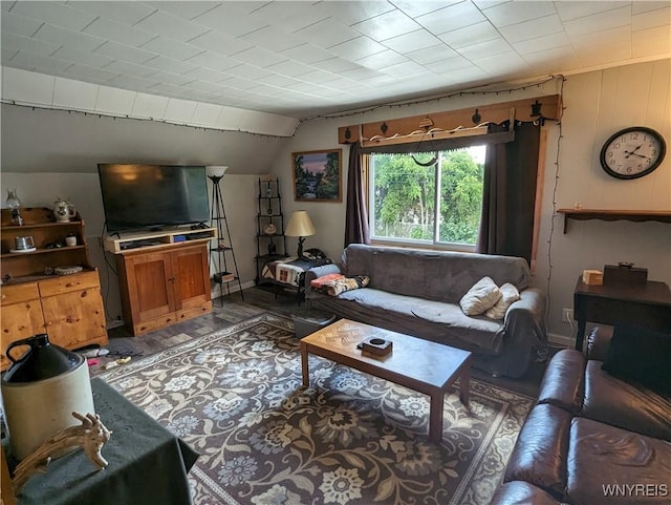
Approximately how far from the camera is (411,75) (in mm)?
2932

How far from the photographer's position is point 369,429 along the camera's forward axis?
2.26 m

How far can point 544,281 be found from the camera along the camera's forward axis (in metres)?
3.34

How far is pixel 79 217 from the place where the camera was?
11.3ft

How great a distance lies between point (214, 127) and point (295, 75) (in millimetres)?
1628

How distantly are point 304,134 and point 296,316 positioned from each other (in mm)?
2563

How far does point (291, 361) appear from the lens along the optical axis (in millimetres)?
3121

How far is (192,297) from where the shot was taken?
4.27 metres

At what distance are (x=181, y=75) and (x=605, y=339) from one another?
3439 millimetres

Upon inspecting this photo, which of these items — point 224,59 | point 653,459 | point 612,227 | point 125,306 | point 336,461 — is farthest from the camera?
point 125,306

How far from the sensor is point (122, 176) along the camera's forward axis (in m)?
3.62

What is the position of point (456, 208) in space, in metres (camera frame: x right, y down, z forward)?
(1.27, -0.46, 3.81)

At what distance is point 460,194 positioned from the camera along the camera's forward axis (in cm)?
376

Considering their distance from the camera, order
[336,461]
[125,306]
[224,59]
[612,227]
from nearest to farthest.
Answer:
[336,461]
[224,59]
[612,227]
[125,306]

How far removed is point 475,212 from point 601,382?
6.96 ft

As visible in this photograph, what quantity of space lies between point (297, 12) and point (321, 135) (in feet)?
9.51

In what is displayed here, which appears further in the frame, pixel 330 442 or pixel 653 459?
pixel 330 442

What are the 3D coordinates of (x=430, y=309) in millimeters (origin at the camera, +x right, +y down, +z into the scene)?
(851, 508, 3252)

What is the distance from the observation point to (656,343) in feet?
6.06

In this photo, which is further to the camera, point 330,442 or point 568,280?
point 568,280

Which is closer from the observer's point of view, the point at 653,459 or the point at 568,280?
the point at 653,459

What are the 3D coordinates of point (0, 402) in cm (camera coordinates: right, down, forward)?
(-100, 45, 108)

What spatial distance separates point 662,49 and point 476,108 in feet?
4.27
